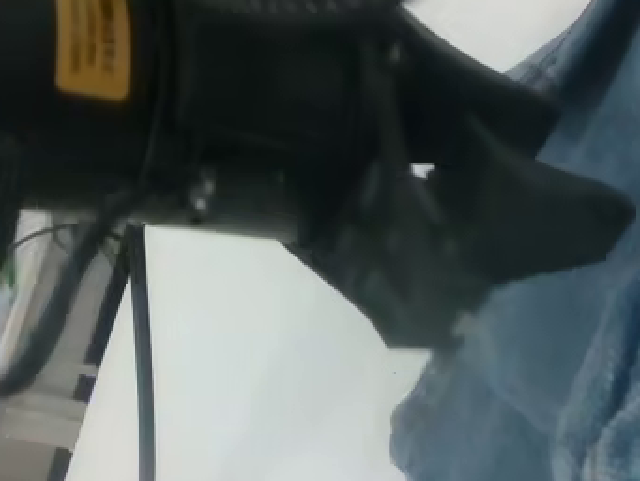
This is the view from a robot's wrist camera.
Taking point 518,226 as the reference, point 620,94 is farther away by 11.1 centimetres.
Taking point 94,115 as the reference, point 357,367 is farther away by 25.5 centimetres.
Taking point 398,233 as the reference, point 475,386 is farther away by 15.4 centimetres.
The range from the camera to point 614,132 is 38.1 centimetres.
